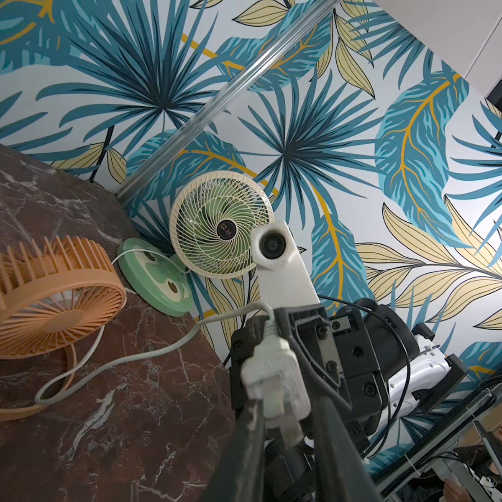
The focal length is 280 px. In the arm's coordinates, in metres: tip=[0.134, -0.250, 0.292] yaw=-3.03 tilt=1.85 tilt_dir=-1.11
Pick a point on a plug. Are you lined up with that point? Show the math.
Plug: pixel (276, 379)
Going straight down, the gripper lands at: (287, 409)
Error right in the picture ≈ -0.010 m
Error up in the picture ≈ -0.001 m
Picture right, in the arm's axes = (cos(yaw), sin(yaw)) = (cos(-3.03), sin(-3.03)) = (-0.994, -0.111)
Picture up, in the arm's axes = (-sin(yaw), cos(yaw)) = (0.111, -0.994)
Move = error right · picture right + error up · picture up = -0.010 · (-0.994, -0.111) + (-0.001) · (0.111, -0.994) = (0.010, 0.002) m
Target = tip + move = (0.134, -0.250) + (0.010, 0.002) = (0.144, -0.248) m
Distance to move = √(0.010² + 0.002²) = 0.010 m
Lined up (within 0.02 m)? 0.010 < 0.02, so yes
